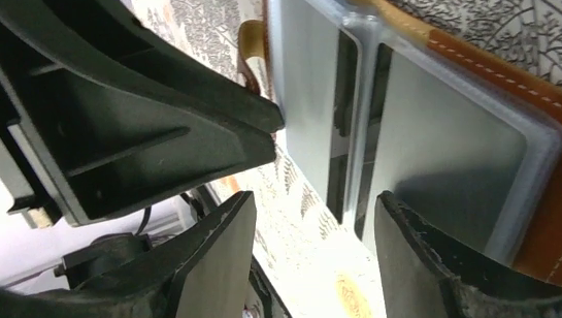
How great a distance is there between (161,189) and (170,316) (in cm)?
12.5

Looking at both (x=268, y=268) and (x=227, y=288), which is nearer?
(x=227, y=288)

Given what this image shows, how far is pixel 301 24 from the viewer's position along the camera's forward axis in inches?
6.36

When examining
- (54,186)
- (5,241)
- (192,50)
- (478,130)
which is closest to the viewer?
(478,130)

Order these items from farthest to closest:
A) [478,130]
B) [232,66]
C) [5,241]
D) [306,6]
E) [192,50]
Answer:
[5,241] → [192,50] → [232,66] → [306,6] → [478,130]

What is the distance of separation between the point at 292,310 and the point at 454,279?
295mm

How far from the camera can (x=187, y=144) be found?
0.181 meters

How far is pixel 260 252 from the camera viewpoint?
381 millimetres

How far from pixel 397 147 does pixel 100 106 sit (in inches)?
4.42

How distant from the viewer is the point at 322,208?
230mm

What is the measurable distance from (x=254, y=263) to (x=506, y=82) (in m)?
0.346

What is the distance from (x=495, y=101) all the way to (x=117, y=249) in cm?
39.8

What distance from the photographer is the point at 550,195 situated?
9.7cm

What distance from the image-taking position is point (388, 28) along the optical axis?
0.126 m

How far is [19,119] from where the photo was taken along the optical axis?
16.9 cm

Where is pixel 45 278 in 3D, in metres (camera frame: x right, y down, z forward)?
(-0.208, 0.106, 0.415)

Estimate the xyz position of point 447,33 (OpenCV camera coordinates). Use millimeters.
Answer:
(44, -33, 114)

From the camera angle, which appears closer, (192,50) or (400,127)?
(400,127)

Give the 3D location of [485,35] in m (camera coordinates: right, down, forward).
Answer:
(0.050, -0.030, 0.105)

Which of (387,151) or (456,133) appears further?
(387,151)

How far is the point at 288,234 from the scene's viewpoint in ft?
0.979

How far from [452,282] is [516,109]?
0.149 ft

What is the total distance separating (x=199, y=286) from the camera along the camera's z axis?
82 millimetres
